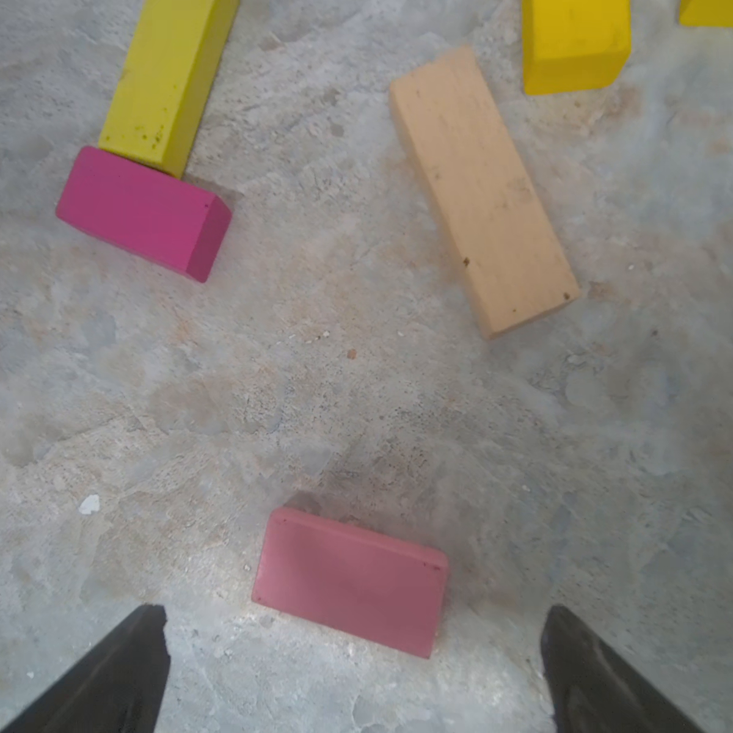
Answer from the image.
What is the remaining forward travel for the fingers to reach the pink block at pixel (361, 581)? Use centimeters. 3.0
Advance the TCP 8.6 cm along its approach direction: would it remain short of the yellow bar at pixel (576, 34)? Yes
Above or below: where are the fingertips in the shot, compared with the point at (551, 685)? Above
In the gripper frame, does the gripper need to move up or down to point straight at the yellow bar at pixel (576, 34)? up
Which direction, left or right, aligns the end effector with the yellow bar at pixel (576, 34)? right
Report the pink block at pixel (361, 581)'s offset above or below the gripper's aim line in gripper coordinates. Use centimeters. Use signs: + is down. 2.4
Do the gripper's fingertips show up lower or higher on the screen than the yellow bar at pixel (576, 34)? Lower
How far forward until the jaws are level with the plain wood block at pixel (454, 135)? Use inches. 3.9
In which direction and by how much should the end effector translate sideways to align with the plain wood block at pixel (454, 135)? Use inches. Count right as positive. 1.4
